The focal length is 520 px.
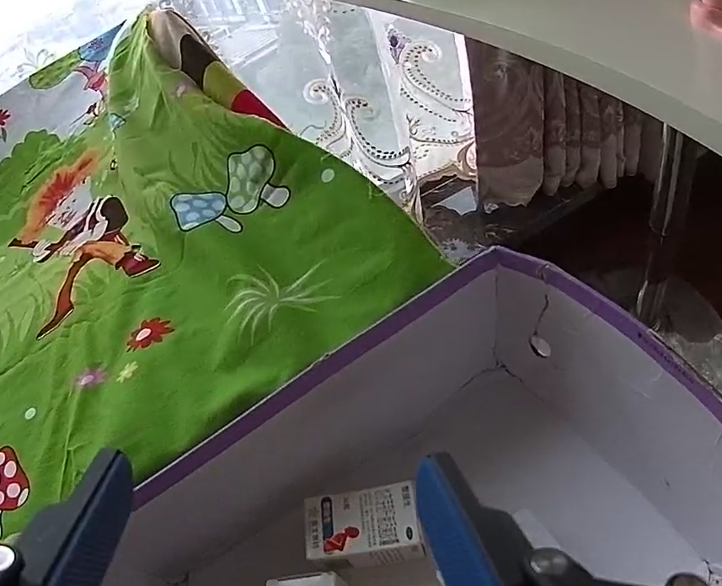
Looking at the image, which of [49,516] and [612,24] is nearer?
[49,516]

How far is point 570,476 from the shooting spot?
305mm

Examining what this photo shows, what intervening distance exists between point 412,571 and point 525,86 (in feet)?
2.830

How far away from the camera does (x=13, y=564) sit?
5.9cm

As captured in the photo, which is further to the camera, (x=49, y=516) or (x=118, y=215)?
(x=118, y=215)

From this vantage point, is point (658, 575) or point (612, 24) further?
point (612, 24)

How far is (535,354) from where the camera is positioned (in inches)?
13.19

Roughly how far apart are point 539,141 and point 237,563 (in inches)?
37.35

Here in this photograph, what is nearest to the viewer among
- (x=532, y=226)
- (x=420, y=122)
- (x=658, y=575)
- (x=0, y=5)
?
(x=658, y=575)

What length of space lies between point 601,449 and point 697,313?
2.609 feet

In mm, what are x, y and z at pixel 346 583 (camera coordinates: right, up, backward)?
(-3, -170, -272)

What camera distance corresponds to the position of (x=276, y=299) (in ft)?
1.007

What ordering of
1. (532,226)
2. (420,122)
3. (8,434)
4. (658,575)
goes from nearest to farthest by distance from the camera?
(658,575), (8,434), (420,122), (532,226)

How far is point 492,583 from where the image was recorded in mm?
71

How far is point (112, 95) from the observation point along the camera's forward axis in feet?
1.547

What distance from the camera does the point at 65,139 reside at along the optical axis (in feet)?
1.768

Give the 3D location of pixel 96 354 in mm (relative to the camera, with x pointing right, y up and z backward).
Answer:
(-183, -42, -326)

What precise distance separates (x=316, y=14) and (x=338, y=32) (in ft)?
0.158

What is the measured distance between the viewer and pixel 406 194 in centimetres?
95.7

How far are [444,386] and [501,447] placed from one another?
0.190 ft

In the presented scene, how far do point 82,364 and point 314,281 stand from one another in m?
0.172

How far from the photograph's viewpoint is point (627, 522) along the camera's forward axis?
0.273 metres

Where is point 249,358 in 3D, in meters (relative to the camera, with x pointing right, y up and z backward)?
(-0.063, -0.037, -0.290)
